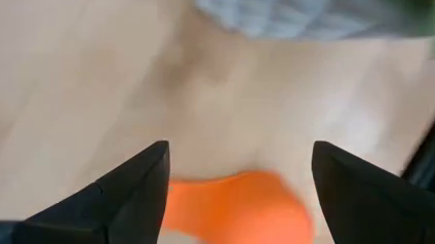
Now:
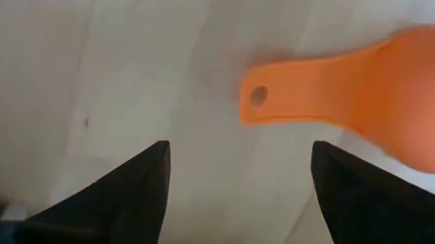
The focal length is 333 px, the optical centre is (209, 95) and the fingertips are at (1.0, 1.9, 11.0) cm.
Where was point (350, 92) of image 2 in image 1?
[205, 212]
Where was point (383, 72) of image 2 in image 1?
[227, 201]
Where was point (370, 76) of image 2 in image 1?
[220, 202]
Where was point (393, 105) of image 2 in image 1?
[229, 228]
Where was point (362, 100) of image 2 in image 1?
[212, 220]
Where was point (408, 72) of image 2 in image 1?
[241, 205]
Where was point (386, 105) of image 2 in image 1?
[225, 227]
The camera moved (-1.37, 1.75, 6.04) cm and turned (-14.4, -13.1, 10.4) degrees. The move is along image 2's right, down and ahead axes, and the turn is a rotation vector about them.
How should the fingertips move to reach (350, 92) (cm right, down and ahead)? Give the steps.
Same point in image 1: (205, 212)
Lens distortion: small
Corrected for the turn = (205, 212) rotated by (14.4, 13.1, -10.4) degrees = (294, 118)
Shift in x = 294 - 350 = -56 px
Pixels from centre = 294 - 209 = 85 px
Depth = (focal length * move right - pixels from centre * move ahead) / shift = (333 * (-1.37) - 85 * 6.04) / (-56) = (-456.21 - 513.4) / (-56) = -969.61 / (-56) = 17.3 cm
Right of the camera = (x - centre x) * depth / focal length = (350 - 209) * 17.3 / 333 = 7.3 cm
Down from the camera = (y - centre y) * depth / focal length = (92 - 95) * 17.3 / 333 = -0.2 cm
From the fingertips = (right, down, depth) - fingertips = (7.3, -0.2, 17.3) - (1.0, 1.9, 11.0) = (6.3, -2.1, 6.3) cm
Is that point where the fingertips would close? no
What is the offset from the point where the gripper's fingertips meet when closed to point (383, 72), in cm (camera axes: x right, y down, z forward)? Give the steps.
Same point in image 1: (227, 201)
Lens distortion: small
Corrected for the turn = (227, 201) rotated by (14.4, 13.1, -10.4) degrees = (315, 105)
Shift in x = 315 - 383 = -68 px
Pixels from centre = 315 - 209 = 106 px
Depth = (focal length * move right - pixels from centre * move ahead) / shift = (333 * (-1.37) - 106 * 6.04) / (-68) = (-456.21 - 640.24) / (-68) = -1096.45 / (-68) = 16.1 cm
Right of the camera = (x - centre x) * depth / focal length = (383 - 209) * 16.1 / 333 = 8.4 cm
Down from the camera = (y - centre y) * depth / focal length = (72 - 95) * 16.1 / 333 = -1.1 cm
From the fingertips = (right, down, depth) - fingertips = (8.4, -1.1, 16.1) - (1.0, 1.9, 11.0) = (7.4, -3.0, 5.1) cm
Is that point where the fingertips would close? no
